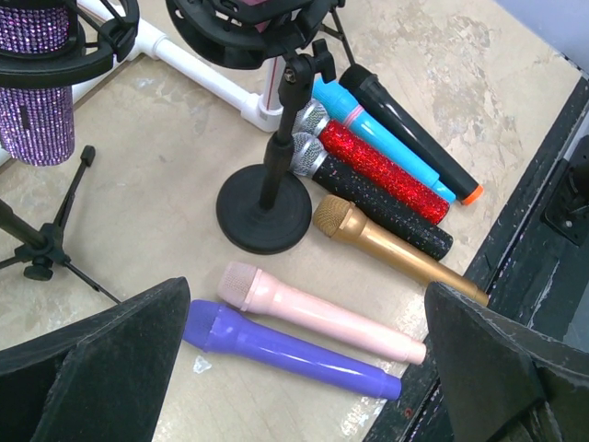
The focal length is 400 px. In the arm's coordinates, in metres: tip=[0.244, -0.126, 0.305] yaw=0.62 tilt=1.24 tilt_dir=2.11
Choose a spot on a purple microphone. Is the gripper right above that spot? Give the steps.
Purple microphone: pixel (24, 31)
Going straight down, the gripper lands at: (259, 349)
Error right in the picture: about -0.122 m
Error up in the picture: about 0.103 m
Picture right, in the arm's axes = (cos(yaw), sin(yaw)) = (cos(0.62), sin(0.62)) = (0.814, 0.581)
Picture up, in the arm's axes = (-sin(yaw), cos(yaw)) = (-0.581, 0.814)
Move = error right * picture right + error up * picture up = -0.122 * (0.814, 0.581) + 0.103 * (-0.581, 0.814) = (-0.159, 0.013) m
New position = tip + move = (0.244, -0.126) + (-0.159, 0.013) = (0.085, -0.113) m
Distance to move = sqrt((-0.159)^2 + 0.013^2) = 0.160 m
Lined up (within 0.02 m)? 0.160 >= 0.02, so no
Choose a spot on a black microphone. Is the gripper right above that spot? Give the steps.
Black microphone: pixel (368, 91)
Going straight down, the gripper lands at: (259, 349)
Error right in the picture: about 0.120 m
Error up in the picture: about 0.323 m
Picture right, in the arm's axes = (cos(yaw), sin(yaw)) = (cos(0.62), sin(0.62)) = (0.814, 0.581)
Picture up, in the arm's axes = (-sin(yaw), cos(yaw)) = (-0.581, 0.814)
Move = error right * picture right + error up * picture up = 0.120 * (0.814, 0.581) + 0.323 * (-0.581, 0.814) = (-0.090, 0.333) m
New position = tip + move = (0.244, -0.126) + (-0.090, 0.333) = (0.154, 0.207) m
Distance to move = sqrt((-0.090)^2 + 0.333^2) = 0.345 m
Lined up (within 0.02 m)? 0.345 >= 0.02, so no
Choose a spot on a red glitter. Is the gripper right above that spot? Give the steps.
Red glitter: pixel (368, 161)
Going straight down, the gripper lands at: (259, 349)
Error right in the picture: about 0.119 m
Error up in the picture: about 0.223 m
Picture right, in the arm's axes = (cos(yaw), sin(yaw)) = (cos(0.62), sin(0.62)) = (0.814, 0.581)
Picture up, in the arm's axes = (-sin(yaw), cos(yaw)) = (-0.581, 0.814)
Move = error right * picture right + error up * picture up = 0.119 * (0.814, 0.581) + 0.223 * (-0.581, 0.814) = (-0.033, 0.251) m
New position = tip + move = (0.244, -0.126) + (-0.033, 0.251) = (0.211, 0.125) m
Distance to move = sqrt((-0.033)^2 + 0.251^2) = 0.253 m
Lined up (within 0.02 m)? 0.253 >= 0.02, so no
